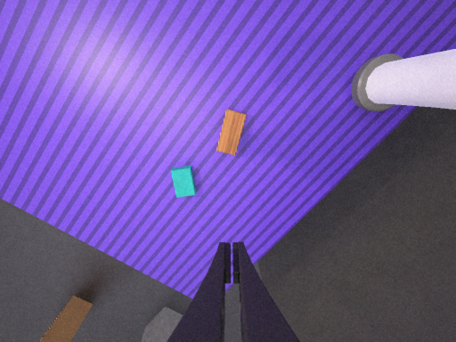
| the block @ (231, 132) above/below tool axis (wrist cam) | 0.4 cm up |
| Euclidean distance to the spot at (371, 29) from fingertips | 42.5 cm |
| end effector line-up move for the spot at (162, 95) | 11.5 cm to the left / 6.4 cm up |
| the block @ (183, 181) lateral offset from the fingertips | 8.6 cm to the left |
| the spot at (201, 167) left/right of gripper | left |
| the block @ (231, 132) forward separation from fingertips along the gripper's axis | 28.0 cm |
